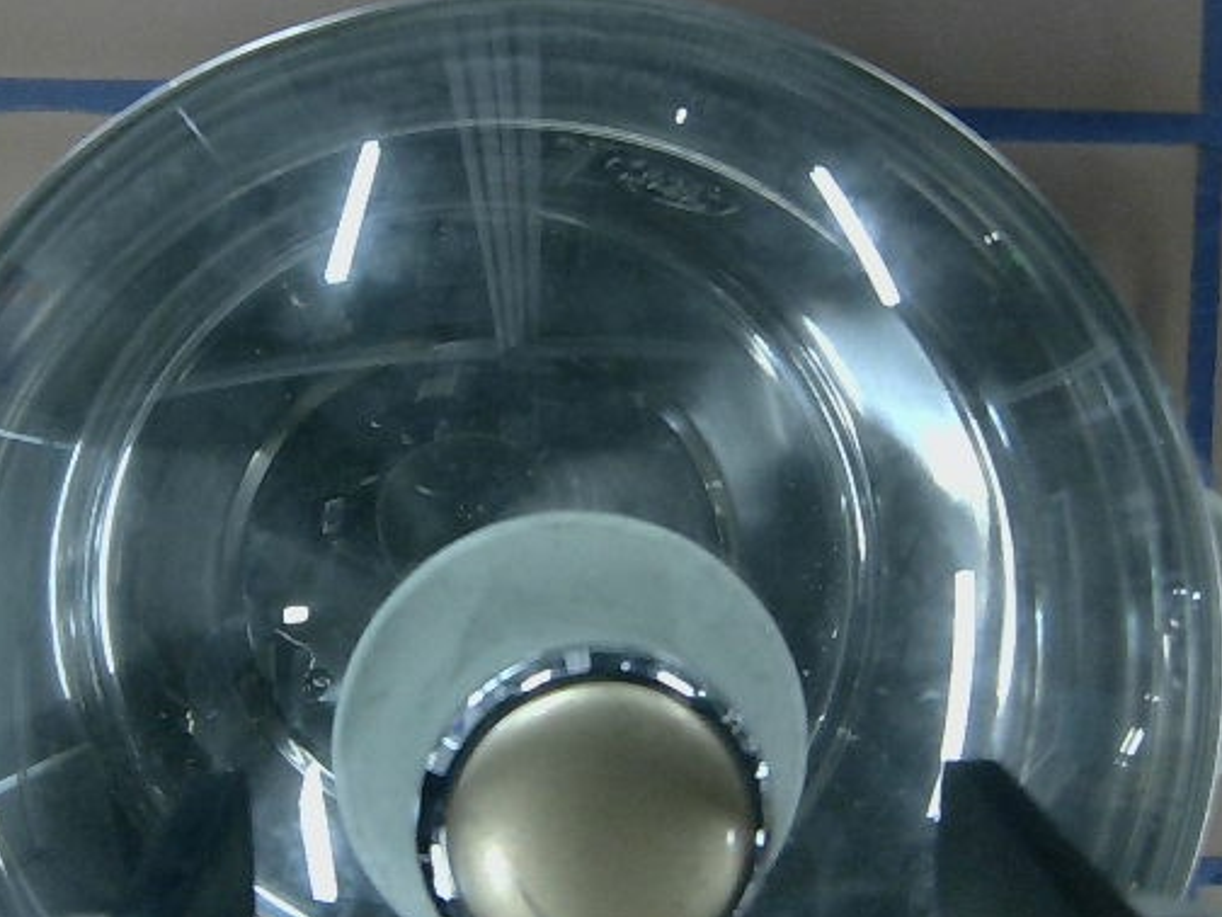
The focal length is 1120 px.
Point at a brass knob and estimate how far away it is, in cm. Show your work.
Location: (602, 821)
Edge pixels: (444, 823), (757, 823)
Size in the image = 757 − 444 = 313 px
Real size ≈ 3.9 cm
Depth = focal length × real size ÷ size in the image = 1120 × 3.9 ÷ 313 = 14.0 cm
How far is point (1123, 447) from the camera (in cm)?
19.8
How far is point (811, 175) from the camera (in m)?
0.20
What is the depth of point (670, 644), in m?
0.15
